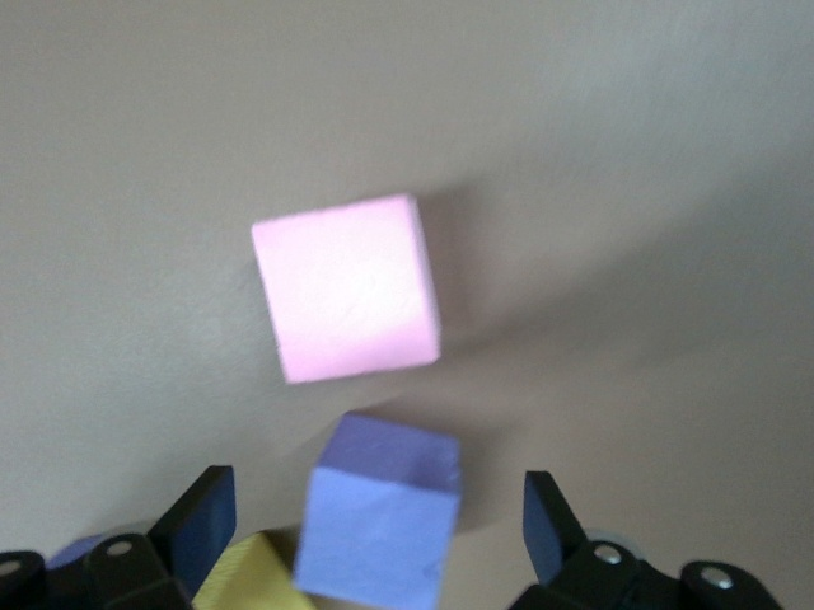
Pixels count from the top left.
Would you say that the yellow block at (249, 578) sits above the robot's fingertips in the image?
no

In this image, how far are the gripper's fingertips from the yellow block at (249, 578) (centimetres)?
approx. 13.0 centimeters

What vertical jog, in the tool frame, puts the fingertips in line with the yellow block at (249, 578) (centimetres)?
down: 8.0 centimeters

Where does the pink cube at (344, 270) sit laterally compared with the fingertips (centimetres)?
left: 1.4 centimeters

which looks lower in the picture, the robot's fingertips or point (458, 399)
the robot's fingertips

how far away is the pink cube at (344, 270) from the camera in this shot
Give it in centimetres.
approx. 18.2 centimeters

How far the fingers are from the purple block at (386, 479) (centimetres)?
approx. 3.5 centimeters

